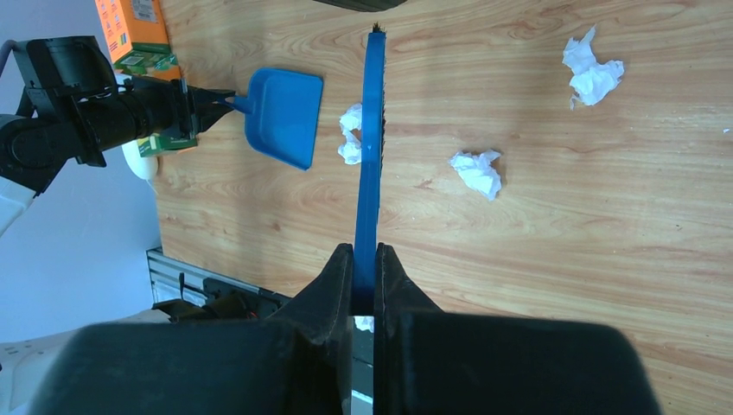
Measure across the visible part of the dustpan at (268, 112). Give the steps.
True size ≈ 11.9 cm
Opposite edges: (262, 152), (275, 68)
Size in pixels = √((275 - 262)² + (152 - 68)²) = 85 px
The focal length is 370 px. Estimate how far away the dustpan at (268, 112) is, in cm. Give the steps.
Distance = focal length × true size / size in pixels = 370 × 11.9 / 85 = 51.8 cm
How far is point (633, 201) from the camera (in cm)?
32.8
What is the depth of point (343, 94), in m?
0.467
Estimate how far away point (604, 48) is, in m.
0.316
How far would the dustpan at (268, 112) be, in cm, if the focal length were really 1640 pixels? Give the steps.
Distance = focal length × true size / size in pixels = 1640 × 11.9 / 85 = 229.6 cm
